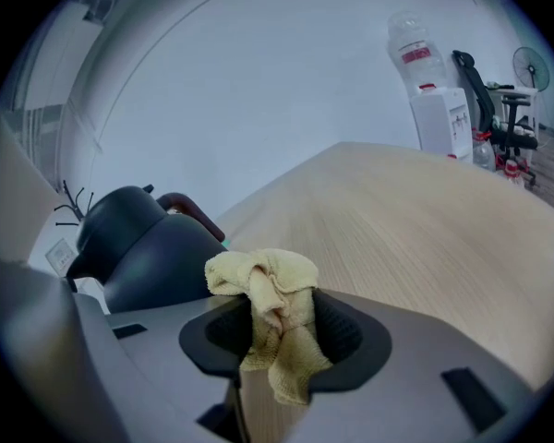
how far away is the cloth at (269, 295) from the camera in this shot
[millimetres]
83 millimetres.

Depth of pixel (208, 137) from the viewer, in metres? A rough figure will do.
0.82 metres.

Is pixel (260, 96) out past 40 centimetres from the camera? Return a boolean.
True

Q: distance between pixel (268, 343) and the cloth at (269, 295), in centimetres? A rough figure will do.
4 centimetres.

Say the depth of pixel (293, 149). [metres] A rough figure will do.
0.84 metres.

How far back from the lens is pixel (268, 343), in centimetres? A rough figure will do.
8 centimetres.

